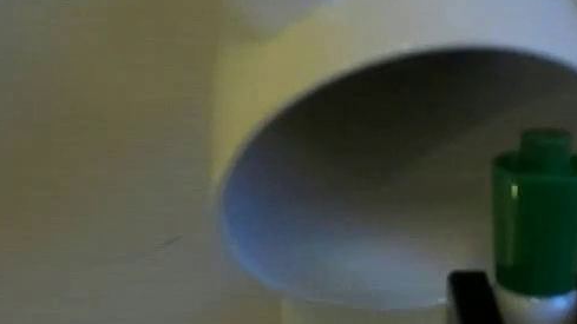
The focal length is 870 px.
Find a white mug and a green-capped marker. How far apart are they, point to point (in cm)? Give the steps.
White mug: at (437, 32), depth ≈ 14.2 cm
Green-capped marker: at (542, 173), depth ≈ 14.8 cm
Difference in the image plane ≈ 2.9 cm
Depth difference = 14.8 − 14.2 = 0.6 cm
Total distance = √(difference in the image plane² + depth difference²) = √(2.9² + 0.6²) = 3.0 cm
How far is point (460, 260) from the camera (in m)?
0.21
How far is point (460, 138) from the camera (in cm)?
21.8
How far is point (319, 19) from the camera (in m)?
0.15
